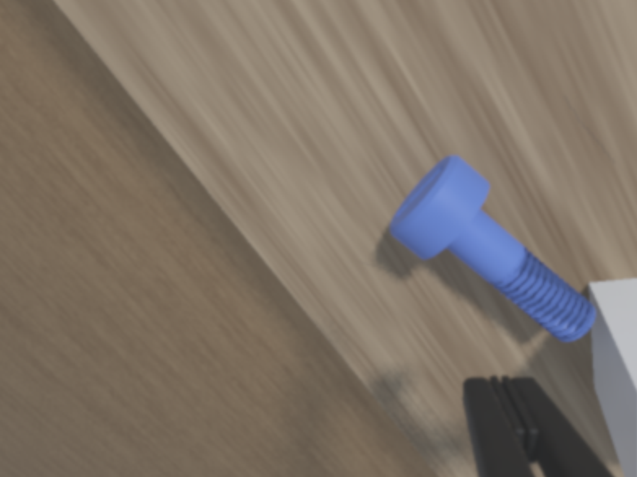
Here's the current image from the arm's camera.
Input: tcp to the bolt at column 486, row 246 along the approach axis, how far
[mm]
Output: roughly 56 mm
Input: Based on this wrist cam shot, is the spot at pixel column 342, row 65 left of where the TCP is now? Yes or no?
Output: yes
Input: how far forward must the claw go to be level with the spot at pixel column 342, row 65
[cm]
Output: roughly 8 cm
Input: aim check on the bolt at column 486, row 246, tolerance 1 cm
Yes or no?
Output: no
